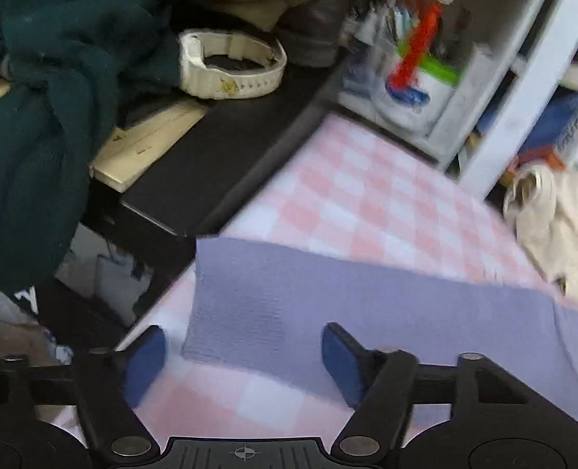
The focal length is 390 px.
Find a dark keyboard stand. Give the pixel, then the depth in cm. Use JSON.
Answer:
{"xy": [204, 150], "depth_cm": 24.2}

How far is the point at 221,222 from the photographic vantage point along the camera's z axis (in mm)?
232

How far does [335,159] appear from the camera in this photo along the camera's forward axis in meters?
0.348

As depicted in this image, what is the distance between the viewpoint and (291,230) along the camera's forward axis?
0.249m

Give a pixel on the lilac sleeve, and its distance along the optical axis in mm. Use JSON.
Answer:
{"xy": [298, 296], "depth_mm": 210}

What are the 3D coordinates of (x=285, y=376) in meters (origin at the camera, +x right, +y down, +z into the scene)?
(-0.001, 0.065, 0.171)

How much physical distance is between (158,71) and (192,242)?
12.8 cm

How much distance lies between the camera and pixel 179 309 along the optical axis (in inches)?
6.89

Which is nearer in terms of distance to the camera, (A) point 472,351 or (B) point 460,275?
(A) point 472,351

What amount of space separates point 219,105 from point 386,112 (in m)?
0.284

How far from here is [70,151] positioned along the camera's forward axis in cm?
18.5

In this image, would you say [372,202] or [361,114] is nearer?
[372,202]

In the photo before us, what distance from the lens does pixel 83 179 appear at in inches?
7.46

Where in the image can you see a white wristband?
[233,62]

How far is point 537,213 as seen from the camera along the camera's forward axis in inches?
14.63

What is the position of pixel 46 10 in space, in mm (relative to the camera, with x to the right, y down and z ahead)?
(-151, -147, 183)

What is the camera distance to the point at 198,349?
0.539 feet

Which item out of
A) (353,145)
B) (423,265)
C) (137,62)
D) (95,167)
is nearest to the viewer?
(95,167)

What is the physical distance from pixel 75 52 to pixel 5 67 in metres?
0.077

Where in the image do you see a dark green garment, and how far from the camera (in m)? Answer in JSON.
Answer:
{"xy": [48, 51], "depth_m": 0.181}

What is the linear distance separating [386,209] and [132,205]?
204 mm
